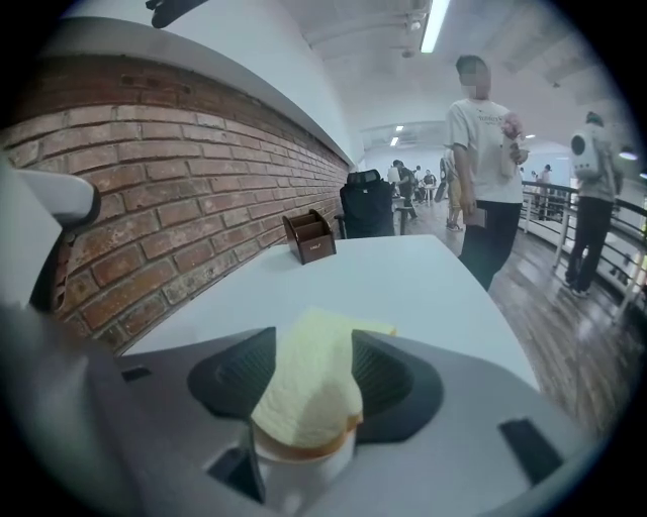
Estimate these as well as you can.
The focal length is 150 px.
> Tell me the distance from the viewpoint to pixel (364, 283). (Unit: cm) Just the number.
26.7
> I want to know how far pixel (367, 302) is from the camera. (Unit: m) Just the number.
0.222
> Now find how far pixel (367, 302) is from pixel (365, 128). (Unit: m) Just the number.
3.120
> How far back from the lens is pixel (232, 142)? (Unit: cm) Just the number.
41.3
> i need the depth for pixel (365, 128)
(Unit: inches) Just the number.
84.4
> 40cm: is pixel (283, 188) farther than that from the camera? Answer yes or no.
yes
